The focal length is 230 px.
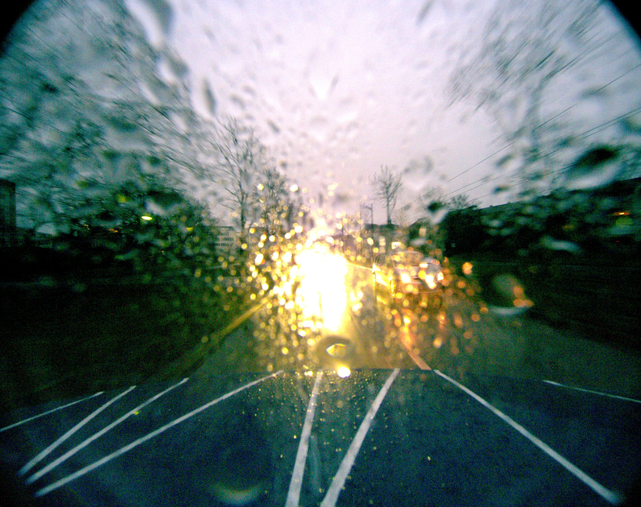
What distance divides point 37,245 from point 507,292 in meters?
32.4

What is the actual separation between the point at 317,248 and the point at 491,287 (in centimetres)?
1134

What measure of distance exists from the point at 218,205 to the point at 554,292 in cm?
1805

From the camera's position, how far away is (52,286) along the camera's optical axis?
37.1 feet

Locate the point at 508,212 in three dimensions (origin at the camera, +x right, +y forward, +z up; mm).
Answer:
(44654, 53714, 10397)

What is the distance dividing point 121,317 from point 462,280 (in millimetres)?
13376

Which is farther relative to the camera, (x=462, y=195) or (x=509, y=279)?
(x=462, y=195)

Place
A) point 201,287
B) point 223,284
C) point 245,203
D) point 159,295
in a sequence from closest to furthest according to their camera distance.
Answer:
point 159,295 < point 201,287 < point 223,284 < point 245,203

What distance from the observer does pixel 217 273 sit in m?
17.8

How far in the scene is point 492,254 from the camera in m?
34.2

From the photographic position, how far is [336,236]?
197 feet

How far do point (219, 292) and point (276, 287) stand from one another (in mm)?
3332

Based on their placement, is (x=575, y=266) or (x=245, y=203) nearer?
(x=245, y=203)

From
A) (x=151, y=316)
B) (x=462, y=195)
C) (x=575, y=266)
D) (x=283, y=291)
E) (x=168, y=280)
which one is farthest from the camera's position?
(x=462, y=195)

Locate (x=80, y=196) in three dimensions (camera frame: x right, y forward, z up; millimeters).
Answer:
(-26482, 24690, 6455)

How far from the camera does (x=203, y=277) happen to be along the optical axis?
50.0 ft

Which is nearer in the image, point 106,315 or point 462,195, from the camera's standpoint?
point 106,315

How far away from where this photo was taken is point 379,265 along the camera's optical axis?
957cm

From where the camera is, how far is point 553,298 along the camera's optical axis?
6723 mm

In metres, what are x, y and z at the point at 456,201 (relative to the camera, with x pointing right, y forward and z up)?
(27.50, 45.91, 11.17)

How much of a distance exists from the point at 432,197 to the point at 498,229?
62.6ft

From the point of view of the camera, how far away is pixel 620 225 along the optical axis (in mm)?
18698

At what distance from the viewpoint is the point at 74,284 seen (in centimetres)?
1186
